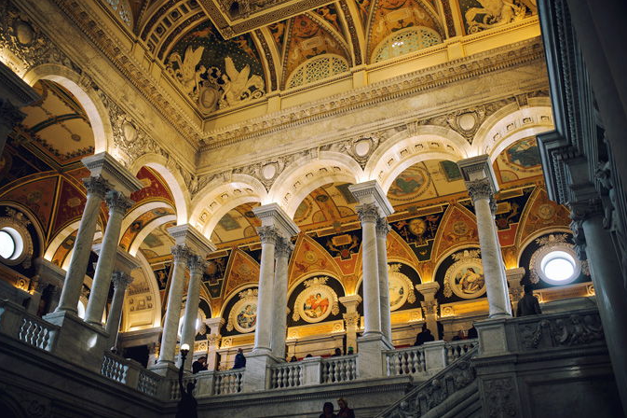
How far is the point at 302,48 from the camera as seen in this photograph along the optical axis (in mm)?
18527

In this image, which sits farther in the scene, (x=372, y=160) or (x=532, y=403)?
(x=372, y=160)

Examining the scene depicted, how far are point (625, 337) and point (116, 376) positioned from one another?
406 inches

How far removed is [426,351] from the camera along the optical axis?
12079 millimetres

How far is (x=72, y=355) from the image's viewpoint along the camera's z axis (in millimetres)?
11709

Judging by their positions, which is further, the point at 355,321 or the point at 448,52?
the point at 355,321

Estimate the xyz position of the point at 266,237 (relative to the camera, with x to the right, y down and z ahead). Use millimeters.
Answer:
(-1290, 786, 15720)

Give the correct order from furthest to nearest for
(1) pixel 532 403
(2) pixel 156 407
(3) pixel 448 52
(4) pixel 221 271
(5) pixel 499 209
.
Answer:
(4) pixel 221 271 > (5) pixel 499 209 > (3) pixel 448 52 > (2) pixel 156 407 > (1) pixel 532 403

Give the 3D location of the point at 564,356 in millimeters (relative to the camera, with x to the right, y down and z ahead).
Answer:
(4159, 2451, 9428)

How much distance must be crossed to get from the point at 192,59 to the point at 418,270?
10538 mm

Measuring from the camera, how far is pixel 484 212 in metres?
13.4

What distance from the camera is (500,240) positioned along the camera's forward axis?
19246mm

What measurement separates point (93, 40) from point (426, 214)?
12.0m

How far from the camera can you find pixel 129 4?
16.1 m

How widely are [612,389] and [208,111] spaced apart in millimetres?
14333

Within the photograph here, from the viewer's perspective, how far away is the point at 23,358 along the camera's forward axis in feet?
34.3

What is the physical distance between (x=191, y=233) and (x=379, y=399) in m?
7.74

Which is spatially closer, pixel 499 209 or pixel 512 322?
pixel 512 322

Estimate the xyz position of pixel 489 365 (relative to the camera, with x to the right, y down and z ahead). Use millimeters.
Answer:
(3053, 2706, 9851)

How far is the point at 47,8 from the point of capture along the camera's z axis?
511 inches

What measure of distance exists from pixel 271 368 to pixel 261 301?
6.02 ft

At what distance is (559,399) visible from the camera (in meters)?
9.09

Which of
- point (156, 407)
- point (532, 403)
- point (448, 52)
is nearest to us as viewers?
point (532, 403)
